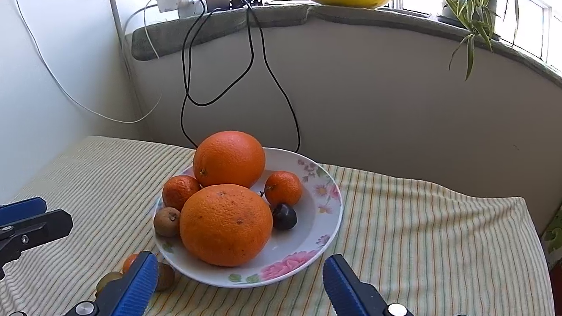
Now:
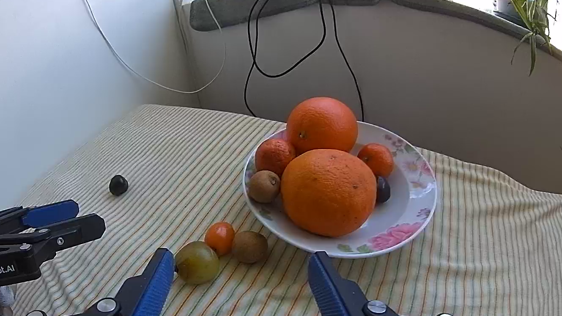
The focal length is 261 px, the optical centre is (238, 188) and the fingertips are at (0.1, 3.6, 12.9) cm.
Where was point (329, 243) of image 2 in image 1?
[222, 273]
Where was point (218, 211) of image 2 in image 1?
[139, 242]
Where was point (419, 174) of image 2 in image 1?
[328, 198]
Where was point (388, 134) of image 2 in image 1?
[301, 159]
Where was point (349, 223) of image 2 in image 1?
[237, 256]
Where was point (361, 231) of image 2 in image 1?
[258, 260]
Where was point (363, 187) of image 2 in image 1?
[249, 221]
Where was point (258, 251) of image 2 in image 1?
[167, 279]
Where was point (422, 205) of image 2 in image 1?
[324, 231]
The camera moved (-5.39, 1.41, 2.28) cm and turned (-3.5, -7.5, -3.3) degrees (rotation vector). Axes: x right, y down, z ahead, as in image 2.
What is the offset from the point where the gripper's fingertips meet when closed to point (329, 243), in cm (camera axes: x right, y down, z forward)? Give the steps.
Same point in image 1: (222, 273)
Lens distortion: too large to triangulate
Depth by eye ~ 17.3 cm
Right of the camera ~ 6.4 cm
Down from the camera ~ 3.8 cm
From the fingertips = (right, down, depth) - fingertips = (6.4, 3.8, 17.3) - (0.1, 3.6, 12.9) = (6.3, 0.2, 4.4) cm
Between the fingers? no
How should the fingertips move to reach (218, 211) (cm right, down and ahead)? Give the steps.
Same point in image 1: (139, 242)
Lens distortion: too large to triangulate
Depth by eye ~ 24.7 cm
Right of the camera = (x - centre x) * depth / focal length = (218 - 238) * 24.7 / 261 = -1.9 cm
Down from the camera = (y - centre y) * depth / focal length = (211 - 188) * 24.7 / 261 = 2.2 cm
From the fingertips = (right, down, depth) - fingertips = (-1.9, 2.2, 24.7) - (0.1, 3.6, 12.9) = (-2.0, -1.4, 11.8) cm
Between the fingers? no
